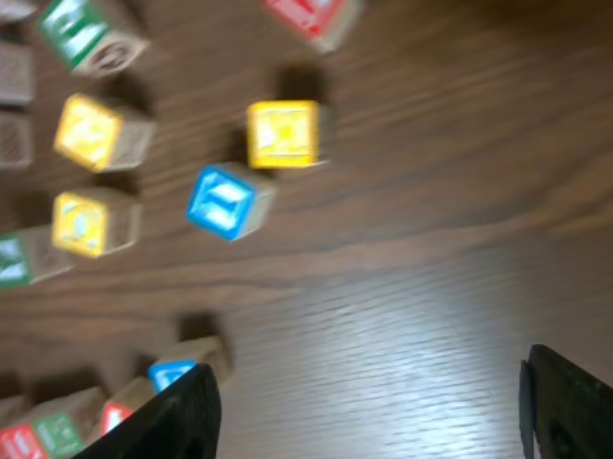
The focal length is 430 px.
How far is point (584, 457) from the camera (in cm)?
7.7
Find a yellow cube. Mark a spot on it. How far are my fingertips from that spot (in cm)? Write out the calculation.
Where the fingertips would meet: at (358, 392), depth ≈ 9.5 cm
Yellow cube: at (282, 120), depth ≈ 20.3 cm
Forward = object depth - fingertip depth = 20.3 - 9.5 = 10.8 cm
Right of the fingertips ≈ -3.6 cm
Down from the fingertips ≈ -8.9 cm
Straight-line distance = √(forward² + right² + down²) = √(10.8² + (-3.6)² + (-8.9)²) = 14.5 cm
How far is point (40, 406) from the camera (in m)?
0.296
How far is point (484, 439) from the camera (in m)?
0.255
